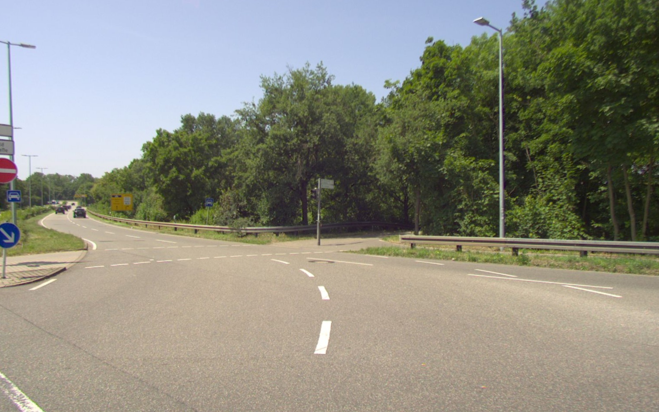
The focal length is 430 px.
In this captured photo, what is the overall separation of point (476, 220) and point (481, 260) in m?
5.28

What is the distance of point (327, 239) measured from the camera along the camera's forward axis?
89.1ft

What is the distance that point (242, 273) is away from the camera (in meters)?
11.2

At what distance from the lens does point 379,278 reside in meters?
10.4

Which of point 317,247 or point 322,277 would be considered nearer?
point 322,277

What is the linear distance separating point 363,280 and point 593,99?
33.4 feet

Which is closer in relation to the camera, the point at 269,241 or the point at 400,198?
the point at 269,241

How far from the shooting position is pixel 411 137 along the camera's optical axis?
68.1 ft

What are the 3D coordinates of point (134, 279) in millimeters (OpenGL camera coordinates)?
(-4617, -1686, -9971)

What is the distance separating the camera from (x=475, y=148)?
2379 cm

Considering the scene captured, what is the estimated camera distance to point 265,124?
88.8 ft

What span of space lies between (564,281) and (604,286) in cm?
79

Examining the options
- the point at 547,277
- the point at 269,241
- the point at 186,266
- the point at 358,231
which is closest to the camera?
the point at 547,277

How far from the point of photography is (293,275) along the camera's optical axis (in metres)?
10.7

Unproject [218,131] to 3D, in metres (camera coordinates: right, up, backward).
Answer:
(-17.64, 11.44, -68.02)

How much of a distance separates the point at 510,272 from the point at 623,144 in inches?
237

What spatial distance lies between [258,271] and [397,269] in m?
4.01

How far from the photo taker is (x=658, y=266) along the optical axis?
12.0 metres

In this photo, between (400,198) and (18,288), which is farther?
(400,198)

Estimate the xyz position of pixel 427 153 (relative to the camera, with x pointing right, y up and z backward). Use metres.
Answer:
(4.42, 2.32, -20.04)

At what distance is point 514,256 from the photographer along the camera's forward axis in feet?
47.3

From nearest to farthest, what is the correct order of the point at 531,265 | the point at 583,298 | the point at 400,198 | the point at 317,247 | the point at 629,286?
the point at 583,298 < the point at 629,286 < the point at 531,265 < the point at 317,247 < the point at 400,198

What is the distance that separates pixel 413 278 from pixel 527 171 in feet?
66.7
